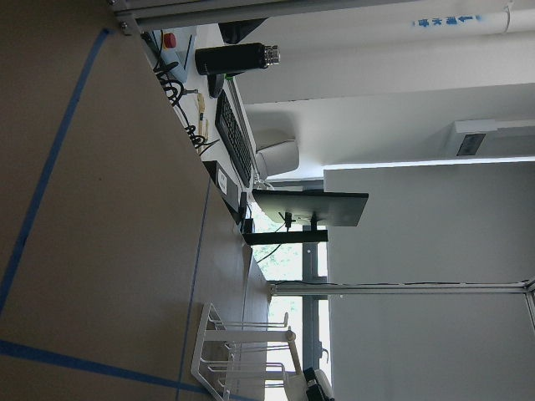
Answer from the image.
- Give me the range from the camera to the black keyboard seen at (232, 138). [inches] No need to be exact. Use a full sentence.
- In camera coordinates, the black keyboard seen at (232, 138) has a depth of 53in.
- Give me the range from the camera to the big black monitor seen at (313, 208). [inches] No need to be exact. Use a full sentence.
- In camera coordinates, the big black monitor seen at (313, 208) has a depth of 46in.
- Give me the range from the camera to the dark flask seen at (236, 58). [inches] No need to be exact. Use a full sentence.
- In camera coordinates, the dark flask seen at (236, 58) has a depth of 41in.
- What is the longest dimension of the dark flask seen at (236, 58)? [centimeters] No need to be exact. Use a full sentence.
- Along its longest axis, the dark flask seen at (236, 58) measures 23cm.
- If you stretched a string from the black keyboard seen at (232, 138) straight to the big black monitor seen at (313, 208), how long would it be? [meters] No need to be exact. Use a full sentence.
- distance from the black keyboard seen at (232, 138) to the big black monitor seen at (313, 208) is roughly 0.40m
